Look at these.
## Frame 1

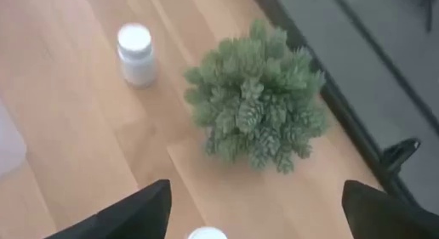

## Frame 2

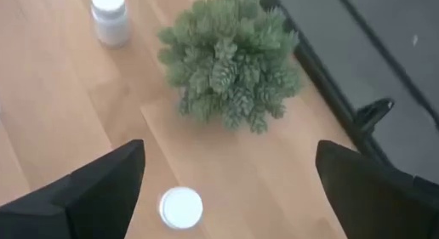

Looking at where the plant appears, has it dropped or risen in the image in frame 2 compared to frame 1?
Risen.
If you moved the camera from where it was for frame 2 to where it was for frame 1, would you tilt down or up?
Up.
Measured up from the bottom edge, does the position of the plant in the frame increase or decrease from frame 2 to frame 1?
Decrease.
